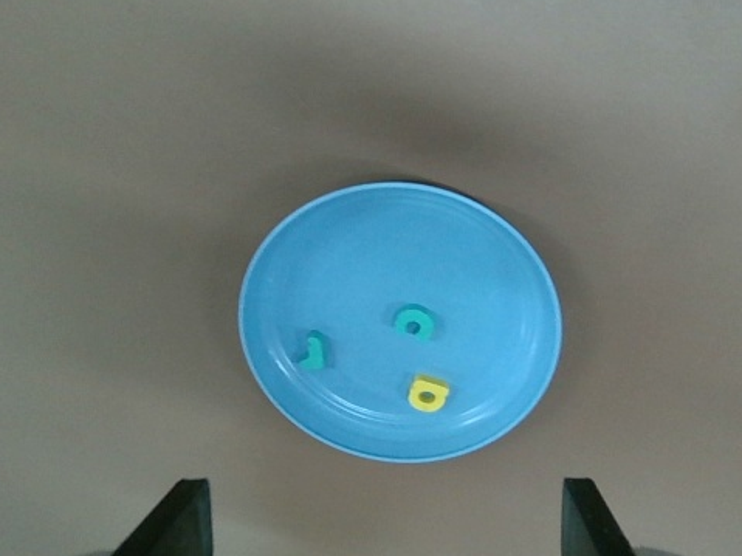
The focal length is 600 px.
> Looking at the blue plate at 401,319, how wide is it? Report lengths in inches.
7.8 in
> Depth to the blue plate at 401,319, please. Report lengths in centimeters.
38.4 cm
